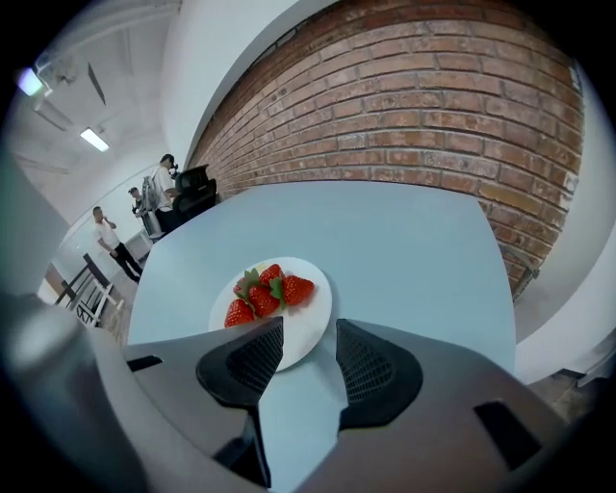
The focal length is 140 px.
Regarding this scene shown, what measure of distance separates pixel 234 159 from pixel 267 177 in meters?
0.44

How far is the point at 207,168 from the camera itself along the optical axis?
155.0cm

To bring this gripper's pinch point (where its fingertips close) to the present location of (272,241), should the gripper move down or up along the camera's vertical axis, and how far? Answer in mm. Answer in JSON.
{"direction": "up", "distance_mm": 63}

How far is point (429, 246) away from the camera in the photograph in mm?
183

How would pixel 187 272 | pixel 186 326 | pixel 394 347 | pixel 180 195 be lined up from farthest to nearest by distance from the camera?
1. pixel 180 195
2. pixel 187 272
3. pixel 186 326
4. pixel 394 347

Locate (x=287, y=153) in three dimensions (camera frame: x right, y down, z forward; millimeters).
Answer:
(-107, -469, 656)

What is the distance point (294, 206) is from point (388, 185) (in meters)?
0.32

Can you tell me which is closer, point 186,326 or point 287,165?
point 186,326

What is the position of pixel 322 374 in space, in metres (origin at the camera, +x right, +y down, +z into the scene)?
(0.012, 0.110, 0.100)

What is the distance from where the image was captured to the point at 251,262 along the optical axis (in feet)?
0.81

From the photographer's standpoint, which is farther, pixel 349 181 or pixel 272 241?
pixel 349 181

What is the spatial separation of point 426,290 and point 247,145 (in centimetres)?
112.0

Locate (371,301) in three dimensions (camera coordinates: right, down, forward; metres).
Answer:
(0.068, 0.061, 0.146)

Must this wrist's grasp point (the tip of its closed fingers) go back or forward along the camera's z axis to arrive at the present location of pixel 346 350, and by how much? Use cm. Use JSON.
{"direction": "back", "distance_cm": 1.9}

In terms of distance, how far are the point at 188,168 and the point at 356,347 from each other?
363.0 centimetres

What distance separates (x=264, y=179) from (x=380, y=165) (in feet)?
2.43

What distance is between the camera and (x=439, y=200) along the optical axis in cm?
28.5

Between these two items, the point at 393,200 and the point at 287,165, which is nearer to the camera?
the point at 393,200

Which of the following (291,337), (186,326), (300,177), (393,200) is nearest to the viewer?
(291,337)

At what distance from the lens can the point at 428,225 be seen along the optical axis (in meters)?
0.22

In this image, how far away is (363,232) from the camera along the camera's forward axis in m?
0.25

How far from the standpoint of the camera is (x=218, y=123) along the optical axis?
0.85 metres

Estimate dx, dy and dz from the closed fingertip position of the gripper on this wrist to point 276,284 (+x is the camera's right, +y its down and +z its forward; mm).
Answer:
(-26, -13, 38)

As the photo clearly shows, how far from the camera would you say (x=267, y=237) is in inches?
12.15

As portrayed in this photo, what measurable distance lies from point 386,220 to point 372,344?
0.25m

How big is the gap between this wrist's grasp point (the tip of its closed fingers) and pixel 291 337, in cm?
4.0

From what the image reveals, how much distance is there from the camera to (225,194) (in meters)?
1.53
